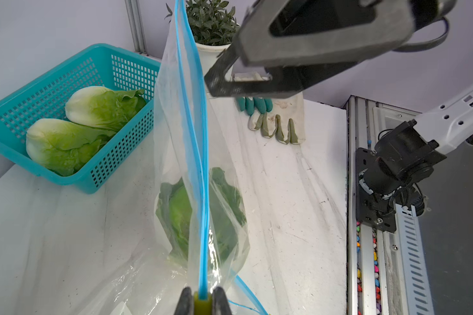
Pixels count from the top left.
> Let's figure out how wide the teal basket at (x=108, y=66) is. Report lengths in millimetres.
253 millimetres or so.
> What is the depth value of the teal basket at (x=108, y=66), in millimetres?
594 millimetres from the camera.
